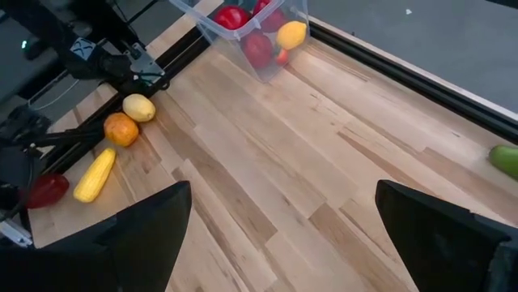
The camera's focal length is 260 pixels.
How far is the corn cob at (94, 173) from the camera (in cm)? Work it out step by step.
Actual size ≈ 4.3 cm
Endpoints: (87, 169), (105, 181)
Apparent size = sqrt((105 - 87)^2 + (181 - 169)^2) = 22 px
Distance = focal length * actual size / apparent size = 260 * 4.3 / 22 = 50.8 cm
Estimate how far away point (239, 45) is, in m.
0.431
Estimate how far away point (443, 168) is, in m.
0.370
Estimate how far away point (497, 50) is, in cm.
131.1
